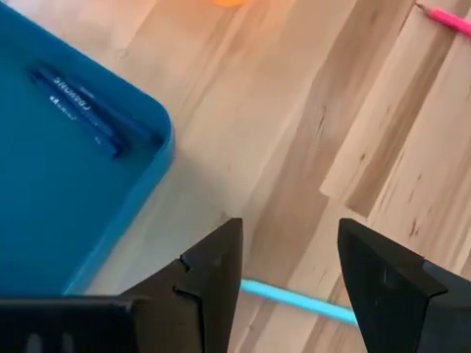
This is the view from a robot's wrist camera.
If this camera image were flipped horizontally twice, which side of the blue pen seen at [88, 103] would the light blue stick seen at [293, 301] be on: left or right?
Right.
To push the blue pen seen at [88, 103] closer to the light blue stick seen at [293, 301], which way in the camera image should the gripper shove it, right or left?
Right.
